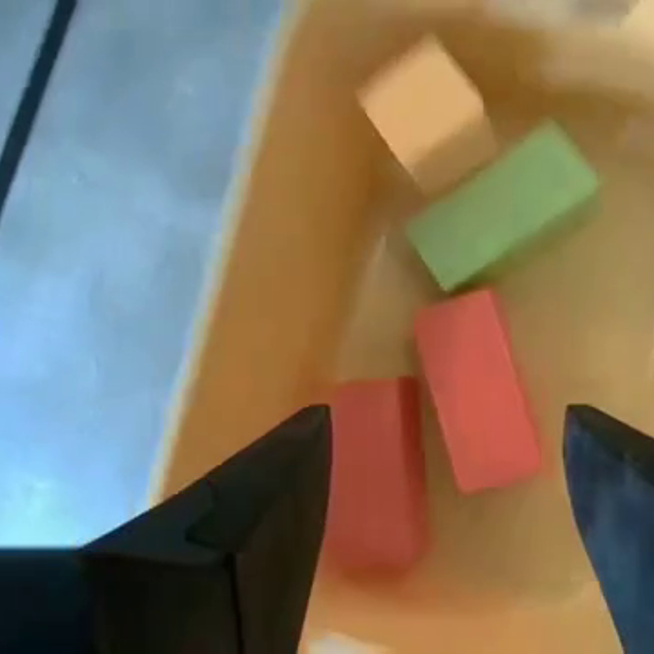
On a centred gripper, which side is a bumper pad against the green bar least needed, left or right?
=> Left
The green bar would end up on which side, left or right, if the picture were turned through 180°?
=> Left
